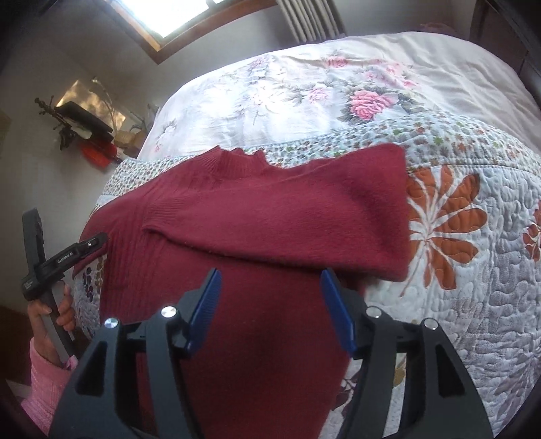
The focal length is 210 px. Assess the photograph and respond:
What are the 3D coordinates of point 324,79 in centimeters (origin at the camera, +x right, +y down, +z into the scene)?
(18.7, -50.4, 59.2)

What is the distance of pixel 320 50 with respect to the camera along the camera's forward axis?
0.640 meters

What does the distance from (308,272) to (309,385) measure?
0.356ft

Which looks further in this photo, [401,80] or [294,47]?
[294,47]

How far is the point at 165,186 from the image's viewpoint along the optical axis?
1.271 feet

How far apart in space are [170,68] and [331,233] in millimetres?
2314

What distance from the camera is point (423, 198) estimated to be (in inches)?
6.80

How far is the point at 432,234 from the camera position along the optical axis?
171 mm

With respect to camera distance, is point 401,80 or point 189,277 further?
point 401,80

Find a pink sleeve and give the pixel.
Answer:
[44,378]

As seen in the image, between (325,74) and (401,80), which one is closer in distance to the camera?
(401,80)

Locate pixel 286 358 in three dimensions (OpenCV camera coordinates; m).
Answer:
(0.012, 0.119, 0.151)

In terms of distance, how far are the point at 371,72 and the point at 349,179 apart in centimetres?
58.3

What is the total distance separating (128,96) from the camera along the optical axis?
5.884 ft

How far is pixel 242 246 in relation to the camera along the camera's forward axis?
0.200m

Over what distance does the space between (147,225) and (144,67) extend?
7.676 ft

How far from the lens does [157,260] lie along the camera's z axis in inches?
9.96

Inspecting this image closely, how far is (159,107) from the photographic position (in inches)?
77.40
